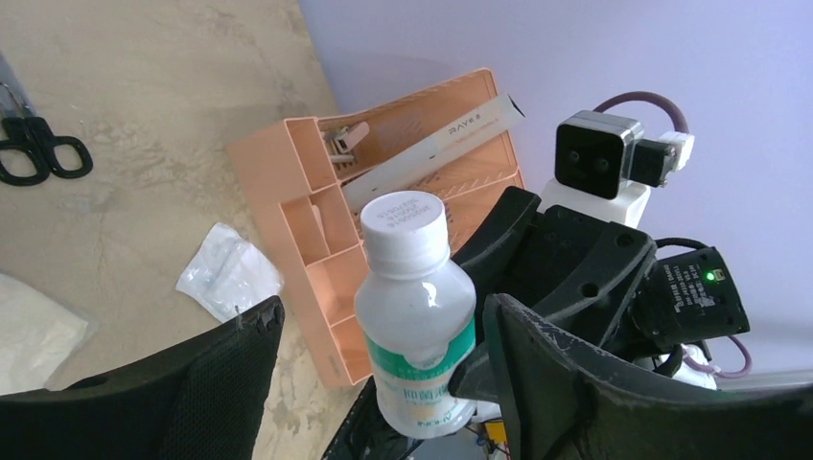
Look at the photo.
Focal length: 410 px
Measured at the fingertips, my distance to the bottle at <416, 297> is 0.011 metres.
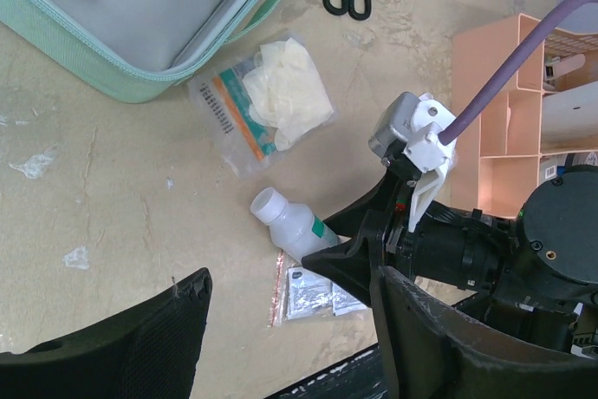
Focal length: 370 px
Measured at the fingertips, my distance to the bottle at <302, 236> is 0.184 metres.
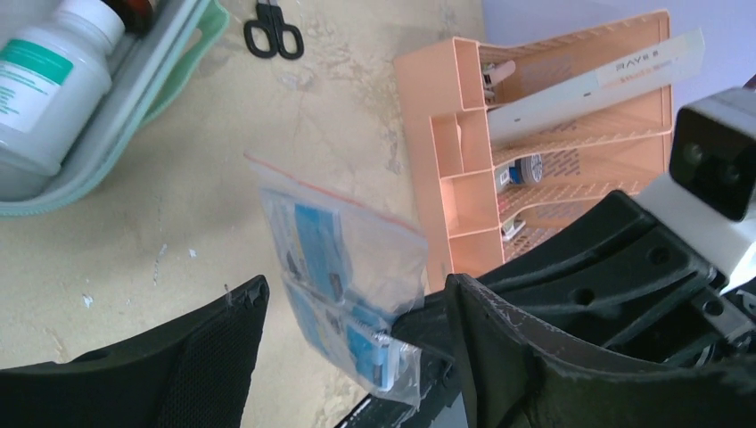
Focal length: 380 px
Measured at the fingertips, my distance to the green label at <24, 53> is 0.202 metres.
